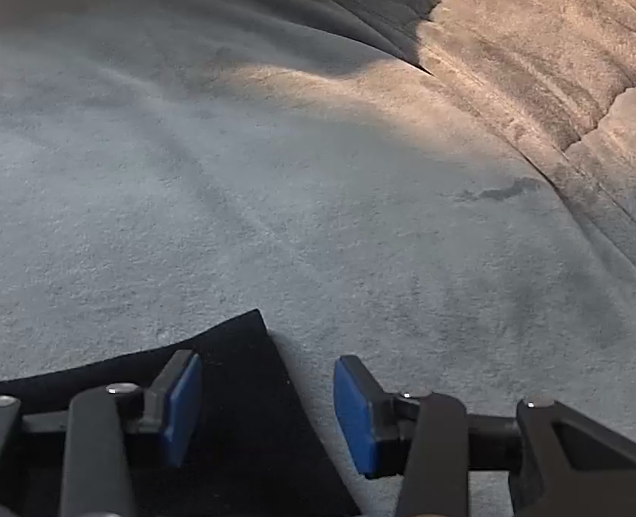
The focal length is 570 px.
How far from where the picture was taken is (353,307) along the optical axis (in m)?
0.206

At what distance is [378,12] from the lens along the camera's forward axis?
35.4cm

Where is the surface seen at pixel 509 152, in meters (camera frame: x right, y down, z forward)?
(0.094, -0.050, 0.262)

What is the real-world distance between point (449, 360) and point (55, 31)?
357 mm

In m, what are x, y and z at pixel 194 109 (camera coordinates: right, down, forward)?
(-0.065, -0.079, 0.289)

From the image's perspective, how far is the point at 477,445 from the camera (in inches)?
3.58

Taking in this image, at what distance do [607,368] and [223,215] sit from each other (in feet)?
0.542

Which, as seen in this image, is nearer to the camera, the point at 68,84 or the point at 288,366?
the point at 288,366

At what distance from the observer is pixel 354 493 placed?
0.146 m

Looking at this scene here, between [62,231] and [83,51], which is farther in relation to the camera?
[83,51]

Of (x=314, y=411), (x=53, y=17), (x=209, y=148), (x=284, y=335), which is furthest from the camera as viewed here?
(x=53, y=17)

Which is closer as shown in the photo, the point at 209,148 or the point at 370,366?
the point at 370,366

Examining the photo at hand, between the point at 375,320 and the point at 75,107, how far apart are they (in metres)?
0.208

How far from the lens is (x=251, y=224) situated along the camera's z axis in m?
0.232

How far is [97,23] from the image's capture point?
1.215ft

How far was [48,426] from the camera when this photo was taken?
8.6 centimetres

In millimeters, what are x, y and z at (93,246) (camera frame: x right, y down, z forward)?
(-91, -4, 219)

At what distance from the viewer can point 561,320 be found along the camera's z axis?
0.201m

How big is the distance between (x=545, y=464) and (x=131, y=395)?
71mm

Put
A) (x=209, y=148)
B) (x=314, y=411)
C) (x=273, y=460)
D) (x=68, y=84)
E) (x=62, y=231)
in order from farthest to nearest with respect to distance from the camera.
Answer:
(x=68, y=84) → (x=209, y=148) → (x=62, y=231) → (x=314, y=411) → (x=273, y=460)

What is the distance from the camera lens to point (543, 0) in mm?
292

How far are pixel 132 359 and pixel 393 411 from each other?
0.369 feet

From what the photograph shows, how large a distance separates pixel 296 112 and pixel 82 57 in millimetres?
160
